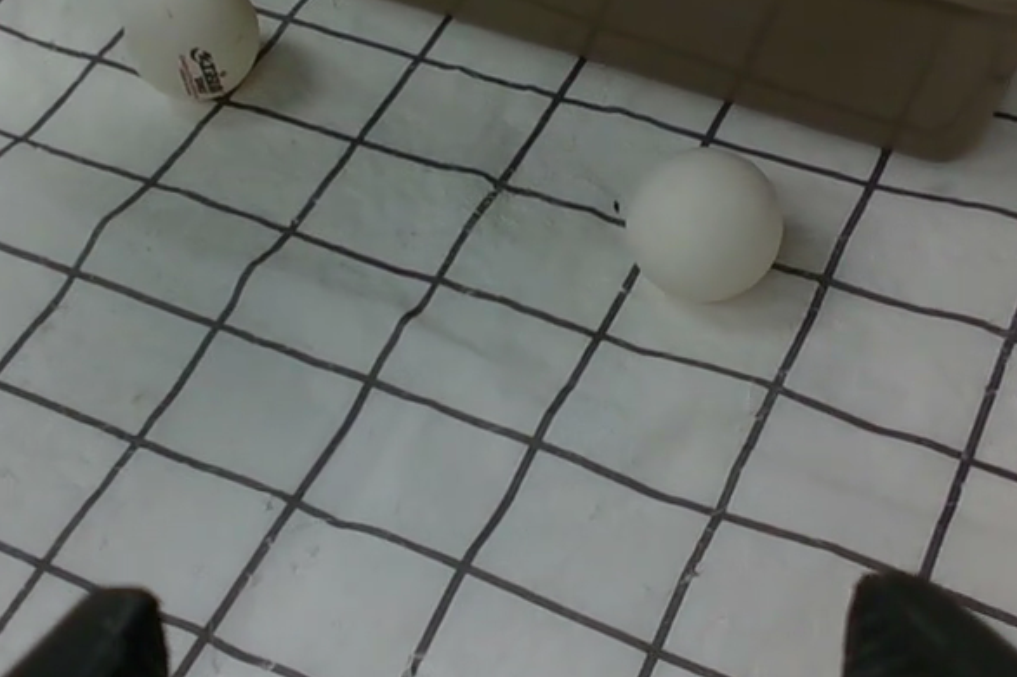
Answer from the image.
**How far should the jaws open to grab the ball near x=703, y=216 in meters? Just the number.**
0.039

